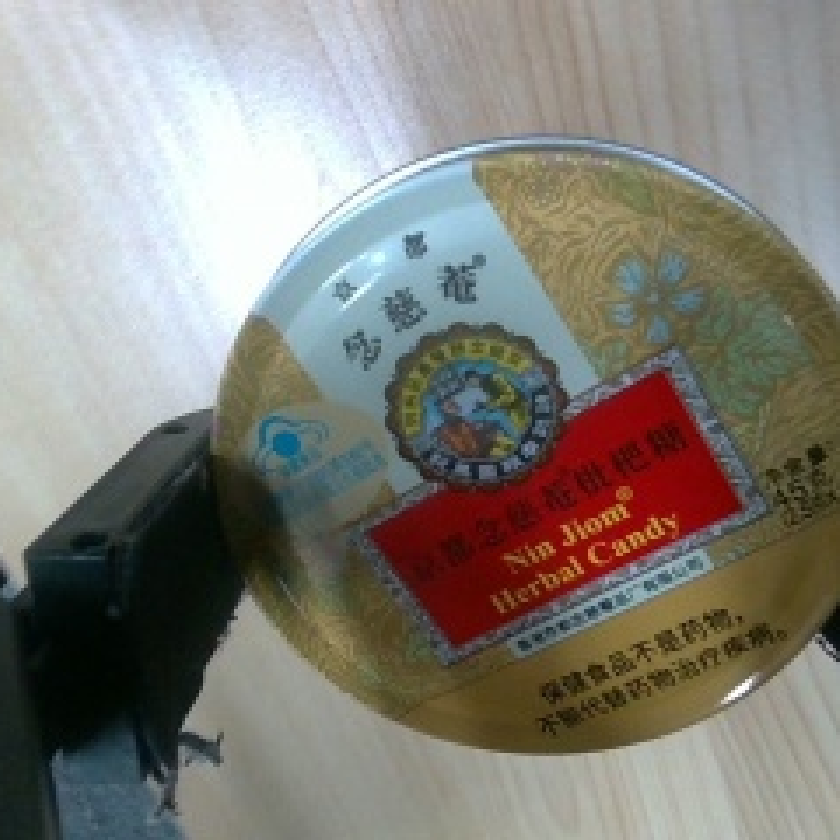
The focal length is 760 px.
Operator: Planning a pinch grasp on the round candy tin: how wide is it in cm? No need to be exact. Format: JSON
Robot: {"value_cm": 7}
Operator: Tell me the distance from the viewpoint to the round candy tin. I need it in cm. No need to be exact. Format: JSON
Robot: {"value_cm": 8}
